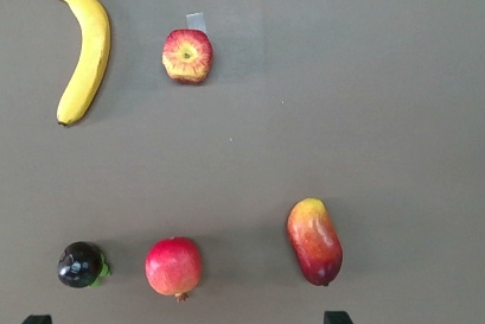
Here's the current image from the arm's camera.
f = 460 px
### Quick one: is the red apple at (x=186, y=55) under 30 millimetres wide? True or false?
False.

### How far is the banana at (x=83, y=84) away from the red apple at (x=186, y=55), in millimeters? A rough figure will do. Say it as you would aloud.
One hundred fifty millimetres.

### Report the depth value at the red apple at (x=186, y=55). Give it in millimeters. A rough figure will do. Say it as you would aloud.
Five hundred eighty-nine millimetres.

